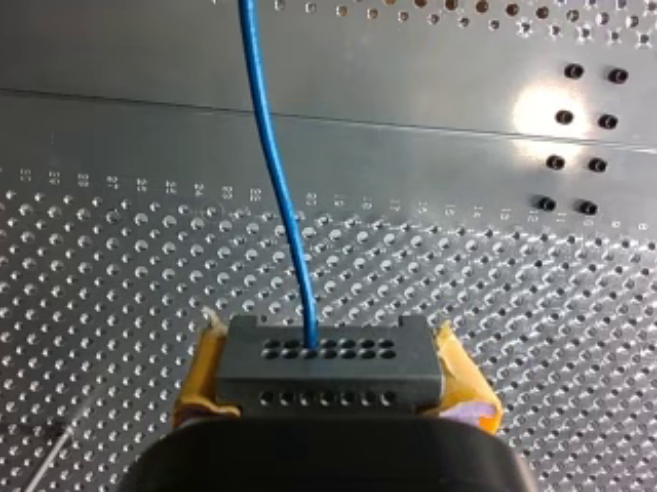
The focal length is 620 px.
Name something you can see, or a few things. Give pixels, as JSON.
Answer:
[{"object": "dark grey connector block", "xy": [329, 380]}, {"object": "cable", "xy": [278, 175]}]

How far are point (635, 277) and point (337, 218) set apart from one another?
0.741 feet

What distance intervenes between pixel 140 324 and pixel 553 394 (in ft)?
1.070

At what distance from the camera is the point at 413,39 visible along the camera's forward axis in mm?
412

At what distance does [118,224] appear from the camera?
1.449 feet

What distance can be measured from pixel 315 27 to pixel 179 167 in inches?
5.17

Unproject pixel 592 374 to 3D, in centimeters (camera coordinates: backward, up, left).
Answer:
(-48.5, -10.0, -20.6)

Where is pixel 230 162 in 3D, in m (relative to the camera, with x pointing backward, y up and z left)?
(-0.432, 0.058, 0.068)

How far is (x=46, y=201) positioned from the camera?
43.6 centimetres

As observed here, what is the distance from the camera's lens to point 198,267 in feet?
1.483

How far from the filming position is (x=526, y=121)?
42.9 centimetres

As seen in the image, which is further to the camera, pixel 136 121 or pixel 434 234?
pixel 434 234

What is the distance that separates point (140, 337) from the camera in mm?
466

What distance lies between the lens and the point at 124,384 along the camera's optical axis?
0.477m

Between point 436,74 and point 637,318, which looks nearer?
point 436,74

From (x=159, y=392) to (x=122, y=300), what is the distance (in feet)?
0.265

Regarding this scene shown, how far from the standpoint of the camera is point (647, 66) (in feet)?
1.381
